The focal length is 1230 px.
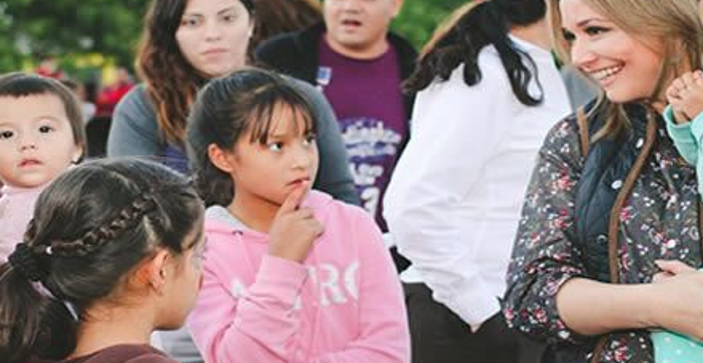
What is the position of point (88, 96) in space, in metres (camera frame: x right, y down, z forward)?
(-2.63, -0.85, 12.34)

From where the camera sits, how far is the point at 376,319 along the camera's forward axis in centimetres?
280

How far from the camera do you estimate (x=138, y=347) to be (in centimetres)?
198

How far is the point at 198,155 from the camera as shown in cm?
303

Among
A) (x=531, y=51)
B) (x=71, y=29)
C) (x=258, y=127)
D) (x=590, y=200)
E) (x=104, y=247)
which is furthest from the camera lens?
(x=71, y=29)

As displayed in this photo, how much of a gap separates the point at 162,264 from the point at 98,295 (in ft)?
0.39

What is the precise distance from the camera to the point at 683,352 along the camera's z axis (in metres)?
2.27

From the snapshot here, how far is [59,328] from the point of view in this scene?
2.07 meters

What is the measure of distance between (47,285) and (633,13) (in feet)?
4.11

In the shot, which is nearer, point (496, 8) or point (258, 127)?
point (258, 127)

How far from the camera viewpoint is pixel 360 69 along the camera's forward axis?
503 centimetres

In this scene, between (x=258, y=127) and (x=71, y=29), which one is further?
(x=71, y=29)

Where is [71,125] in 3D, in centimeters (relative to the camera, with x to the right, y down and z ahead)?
(-75, -15, 330)

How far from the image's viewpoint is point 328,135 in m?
3.50

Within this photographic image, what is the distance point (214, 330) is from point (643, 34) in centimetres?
110

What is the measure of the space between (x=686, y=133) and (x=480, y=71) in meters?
1.13

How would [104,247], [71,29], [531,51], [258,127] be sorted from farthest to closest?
[71,29] → [531,51] → [258,127] → [104,247]

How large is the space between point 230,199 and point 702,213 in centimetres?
113

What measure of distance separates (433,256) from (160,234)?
56.5 inches

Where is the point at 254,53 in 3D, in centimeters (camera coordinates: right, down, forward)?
(-38, -50, 482)

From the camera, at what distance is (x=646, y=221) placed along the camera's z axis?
2.38m

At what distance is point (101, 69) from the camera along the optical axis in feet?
50.0

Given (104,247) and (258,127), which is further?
(258,127)
